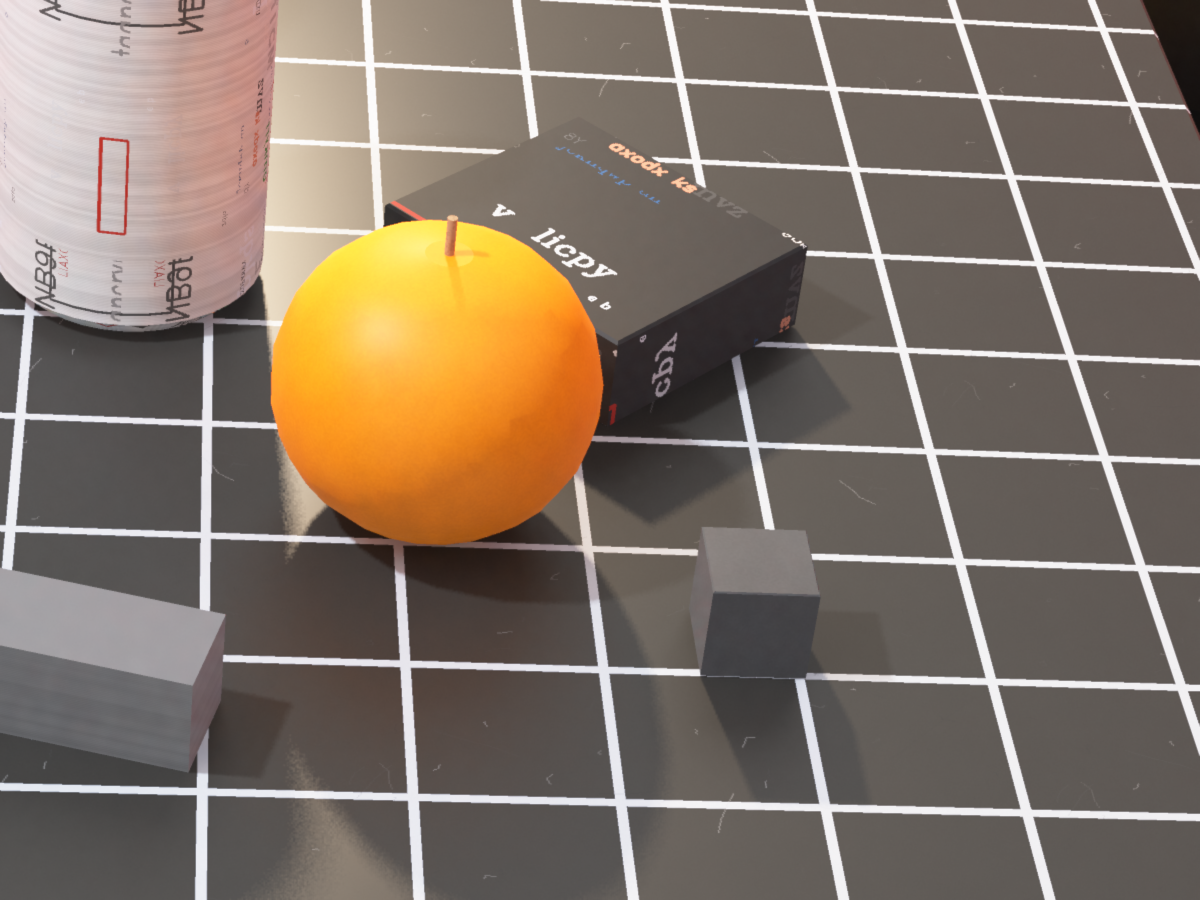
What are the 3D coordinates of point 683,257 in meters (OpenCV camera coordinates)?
(0.023, -0.052, 0.956)

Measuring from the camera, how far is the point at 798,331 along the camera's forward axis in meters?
0.98

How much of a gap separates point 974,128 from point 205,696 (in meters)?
0.38

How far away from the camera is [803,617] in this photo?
33.30 inches

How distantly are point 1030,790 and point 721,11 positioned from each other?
375mm

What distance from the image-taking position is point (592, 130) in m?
1.00

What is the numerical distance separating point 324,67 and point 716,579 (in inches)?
11.63

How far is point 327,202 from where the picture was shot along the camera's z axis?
1.01 metres

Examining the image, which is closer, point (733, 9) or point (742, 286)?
point (742, 286)

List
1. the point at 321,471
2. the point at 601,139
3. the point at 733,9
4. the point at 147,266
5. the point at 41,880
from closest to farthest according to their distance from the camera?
the point at 41,880, the point at 321,471, the point at 147,266, the point at 601,139, the point at 733,9

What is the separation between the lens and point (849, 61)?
1112 millimetres

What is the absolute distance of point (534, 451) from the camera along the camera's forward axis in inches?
33.42

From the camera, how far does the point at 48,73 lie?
901 mm

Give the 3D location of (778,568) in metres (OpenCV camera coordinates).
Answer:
(0.043, 0.029, 0.849)

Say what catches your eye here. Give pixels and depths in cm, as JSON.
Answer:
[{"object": "block", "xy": [754, 602], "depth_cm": 84.2}]

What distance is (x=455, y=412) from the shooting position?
0.84 meters

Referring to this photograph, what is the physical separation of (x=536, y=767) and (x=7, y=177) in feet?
0.76

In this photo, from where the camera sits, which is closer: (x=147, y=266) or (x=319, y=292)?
(x=319, y=292)
